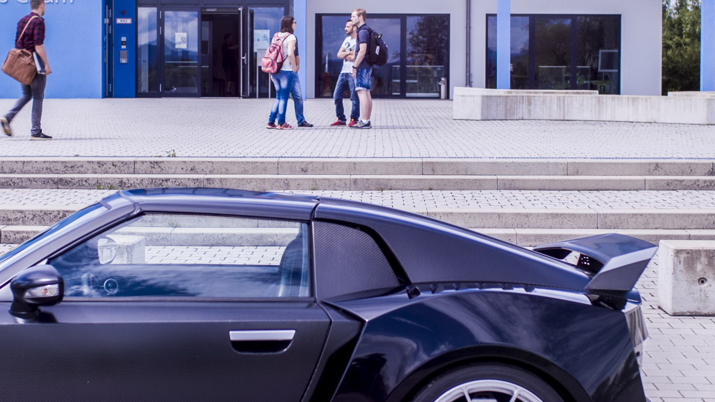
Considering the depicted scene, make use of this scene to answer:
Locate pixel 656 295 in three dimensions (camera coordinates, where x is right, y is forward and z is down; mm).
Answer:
(2152, 7577, 679)

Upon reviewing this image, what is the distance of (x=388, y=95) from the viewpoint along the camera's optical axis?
30531 millimetres

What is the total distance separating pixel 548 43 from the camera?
30.9 meters

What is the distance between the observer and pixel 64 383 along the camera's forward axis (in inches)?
136

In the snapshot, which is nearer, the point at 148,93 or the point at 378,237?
the point at 378,237

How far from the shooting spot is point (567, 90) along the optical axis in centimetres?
2915

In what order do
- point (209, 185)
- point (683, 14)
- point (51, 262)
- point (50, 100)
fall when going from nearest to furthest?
point (51, 262), point (209, 185), point (50, 100), point (683, 14)

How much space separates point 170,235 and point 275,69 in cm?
1185

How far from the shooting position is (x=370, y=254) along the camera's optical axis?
12.1ft

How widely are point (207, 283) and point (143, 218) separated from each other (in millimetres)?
325

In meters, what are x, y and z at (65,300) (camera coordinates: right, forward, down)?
(-1.01, 3.54, 0.34)

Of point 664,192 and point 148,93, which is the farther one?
point 148,93

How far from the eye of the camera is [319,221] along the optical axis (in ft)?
12.1

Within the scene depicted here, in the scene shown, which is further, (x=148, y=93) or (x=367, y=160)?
(x=148, y=93)

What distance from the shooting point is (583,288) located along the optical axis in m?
3.85

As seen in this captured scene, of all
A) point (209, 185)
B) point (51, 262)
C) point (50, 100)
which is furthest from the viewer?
point (50, 100)

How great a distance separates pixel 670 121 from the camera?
728 inches

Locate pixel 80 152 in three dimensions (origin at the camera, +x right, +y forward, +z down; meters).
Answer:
(-3.24, 11.95, -0.57)

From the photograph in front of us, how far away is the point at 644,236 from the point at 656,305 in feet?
6.62

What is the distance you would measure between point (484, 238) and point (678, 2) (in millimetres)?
67917

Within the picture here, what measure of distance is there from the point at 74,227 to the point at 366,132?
11710 mm

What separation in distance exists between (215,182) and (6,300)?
7.14m

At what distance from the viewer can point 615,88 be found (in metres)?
31.2
